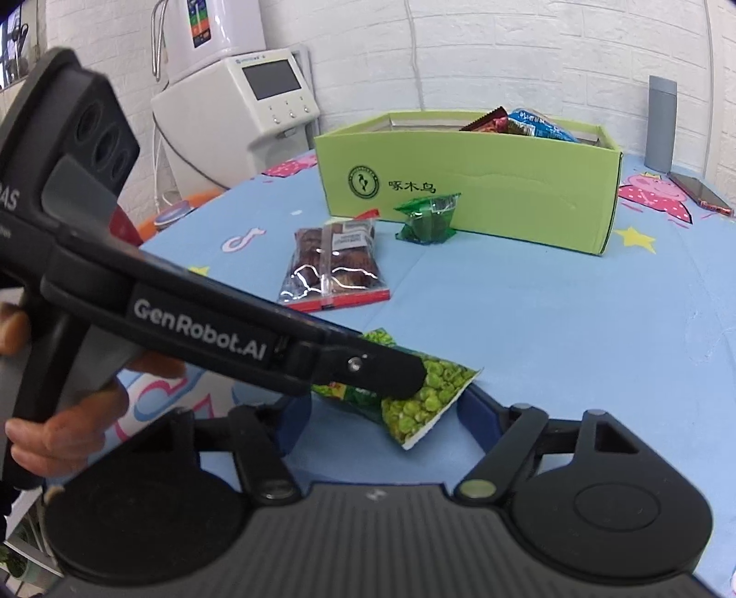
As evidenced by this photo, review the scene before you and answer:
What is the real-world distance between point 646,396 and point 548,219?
0.16 metres

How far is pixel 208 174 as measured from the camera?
796 mm

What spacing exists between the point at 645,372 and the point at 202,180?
3.332ft

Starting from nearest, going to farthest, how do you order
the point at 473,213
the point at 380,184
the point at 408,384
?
the point at 408,384, the point at 473,213, the point at 380,184

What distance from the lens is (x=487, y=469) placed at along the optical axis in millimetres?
63

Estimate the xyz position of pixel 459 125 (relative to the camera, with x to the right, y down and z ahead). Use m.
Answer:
(0.098, -0.225, 0.375)

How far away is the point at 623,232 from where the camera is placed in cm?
27.1

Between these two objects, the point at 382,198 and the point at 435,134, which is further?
the point at 382,198

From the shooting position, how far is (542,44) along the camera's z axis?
0.48 m

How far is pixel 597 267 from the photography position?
0.23 meters

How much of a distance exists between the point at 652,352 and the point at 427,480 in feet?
0.51

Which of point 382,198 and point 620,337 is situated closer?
point 620,337

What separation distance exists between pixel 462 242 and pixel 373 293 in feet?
0.33

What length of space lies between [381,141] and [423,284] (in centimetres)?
14.0

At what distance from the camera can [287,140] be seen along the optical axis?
0.78 m

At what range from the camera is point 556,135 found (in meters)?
0.26

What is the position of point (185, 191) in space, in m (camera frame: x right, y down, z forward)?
(-0.599, -0.355, 0.889)

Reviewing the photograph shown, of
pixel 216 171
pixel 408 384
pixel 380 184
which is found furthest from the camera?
pixel 216 171

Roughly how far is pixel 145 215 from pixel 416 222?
3.409ft

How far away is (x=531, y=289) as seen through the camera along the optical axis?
22.3 cm

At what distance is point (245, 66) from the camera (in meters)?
0.59

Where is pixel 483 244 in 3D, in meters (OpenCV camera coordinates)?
(0.087, -0.052, 0.276)

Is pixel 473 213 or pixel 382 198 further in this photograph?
pixel 382 198
